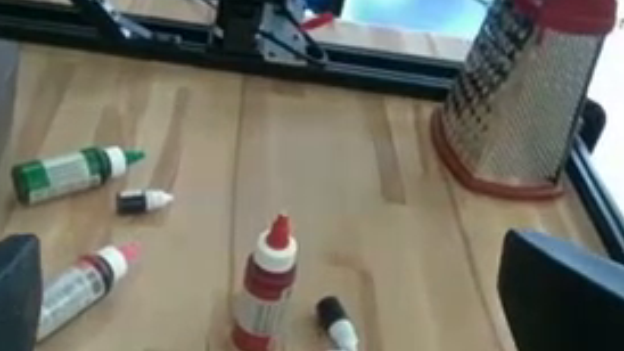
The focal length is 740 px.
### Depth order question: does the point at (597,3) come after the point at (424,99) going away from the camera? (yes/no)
no

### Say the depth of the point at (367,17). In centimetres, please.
305.4 centimeters

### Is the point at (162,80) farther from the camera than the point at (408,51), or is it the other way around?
the point at (408,51)

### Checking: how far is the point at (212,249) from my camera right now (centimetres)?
61.5 centimeters

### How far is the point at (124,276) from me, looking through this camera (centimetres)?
57.0 centimeters

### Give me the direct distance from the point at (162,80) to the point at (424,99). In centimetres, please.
30.6 centimeters

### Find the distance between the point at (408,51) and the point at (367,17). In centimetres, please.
217.3 centimeters

